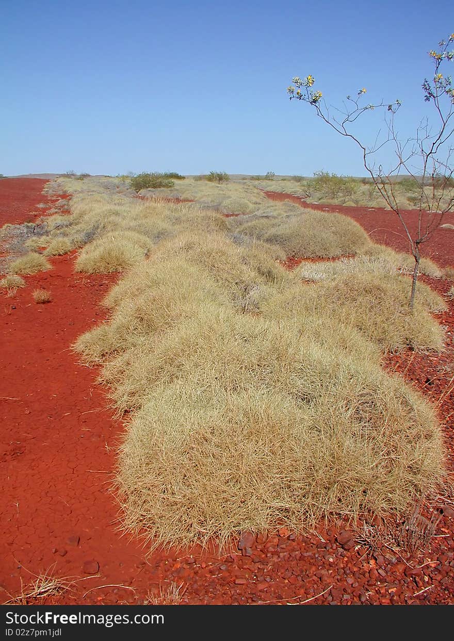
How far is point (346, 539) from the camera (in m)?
2.81
